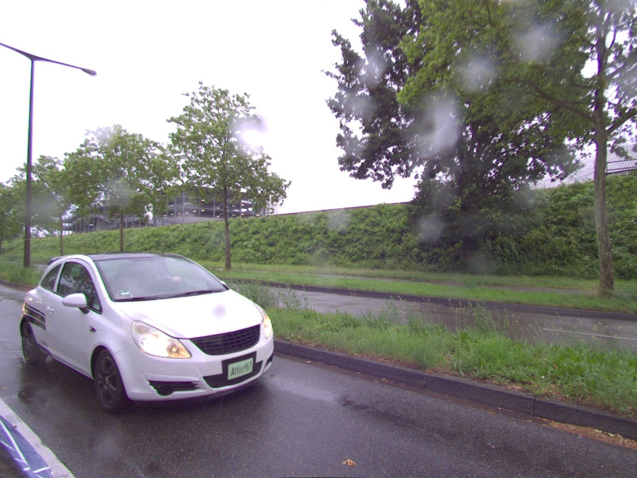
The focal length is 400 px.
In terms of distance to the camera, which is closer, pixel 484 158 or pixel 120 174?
pixel 484 158

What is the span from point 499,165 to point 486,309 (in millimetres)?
12056

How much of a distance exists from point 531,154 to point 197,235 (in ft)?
147

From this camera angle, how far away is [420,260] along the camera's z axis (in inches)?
1093

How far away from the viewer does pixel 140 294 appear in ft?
17.3

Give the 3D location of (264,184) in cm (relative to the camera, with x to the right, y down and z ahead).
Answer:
(-306, -301, 2249)

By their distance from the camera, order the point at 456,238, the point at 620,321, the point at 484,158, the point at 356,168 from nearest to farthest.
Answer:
the point at 620,321, the point at 484,158, the point at 456,238, the point at 356,168

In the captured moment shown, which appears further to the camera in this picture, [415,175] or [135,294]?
[415,175]

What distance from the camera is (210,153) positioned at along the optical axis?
2142cm

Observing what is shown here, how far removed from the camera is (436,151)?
1891cm

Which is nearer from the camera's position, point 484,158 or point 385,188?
point 484,158

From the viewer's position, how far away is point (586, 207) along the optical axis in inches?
958

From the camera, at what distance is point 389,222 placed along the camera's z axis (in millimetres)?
34003

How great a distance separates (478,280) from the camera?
18942 mm

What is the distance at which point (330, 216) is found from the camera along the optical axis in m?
41.6

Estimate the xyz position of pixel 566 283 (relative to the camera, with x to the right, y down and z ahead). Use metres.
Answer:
(10.43, 1.83, 16.57)

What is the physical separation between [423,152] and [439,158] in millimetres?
869

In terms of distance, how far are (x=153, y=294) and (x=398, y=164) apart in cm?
2191

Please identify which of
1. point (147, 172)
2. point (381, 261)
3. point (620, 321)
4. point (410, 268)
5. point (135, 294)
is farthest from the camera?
point (147, 172)

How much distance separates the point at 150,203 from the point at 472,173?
1003 inches

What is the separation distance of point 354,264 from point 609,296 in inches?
835

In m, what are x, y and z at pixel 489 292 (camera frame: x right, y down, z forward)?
(6.16, 1.85, 14.20)

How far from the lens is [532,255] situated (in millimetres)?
23151
